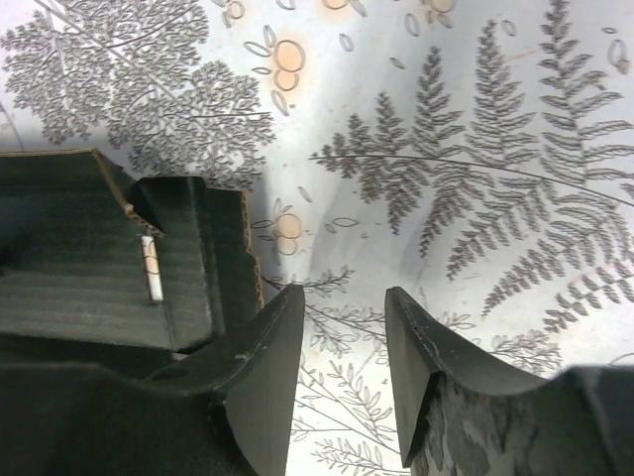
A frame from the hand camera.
Between the point at (250, 398) and the point at (373, 399), the nearer to the camera turns out to be the point at (250, 398).
The point at (250, 398) lies at a distance from the point at (233, 76) of about 120 mm.
Seen from the camera, the point at (54, 183) lies at a depth of 181 mm.
Comparing the point at (233, 76) with the point at (276, 370), the object at greater depth is the point at (233, 76).
